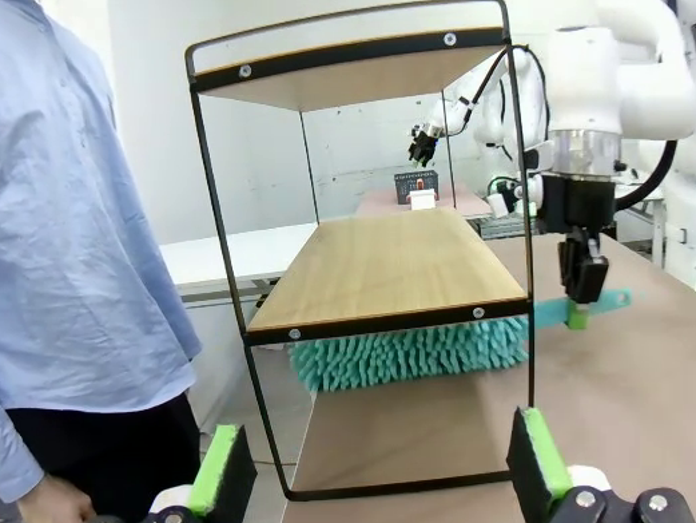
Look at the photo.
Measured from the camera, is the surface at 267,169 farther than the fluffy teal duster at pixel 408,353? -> Yep.
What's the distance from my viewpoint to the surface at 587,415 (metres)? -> Around 0.420 metres.
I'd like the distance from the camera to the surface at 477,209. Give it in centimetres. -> It's about 187.5 centimetres away.
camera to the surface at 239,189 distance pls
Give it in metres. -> 3.236 metres, roughly.
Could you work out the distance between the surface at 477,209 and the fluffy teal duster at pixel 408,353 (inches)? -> Just about 56.0 inches.
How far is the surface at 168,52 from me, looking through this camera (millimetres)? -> Its depth is about 2241 millimetres.
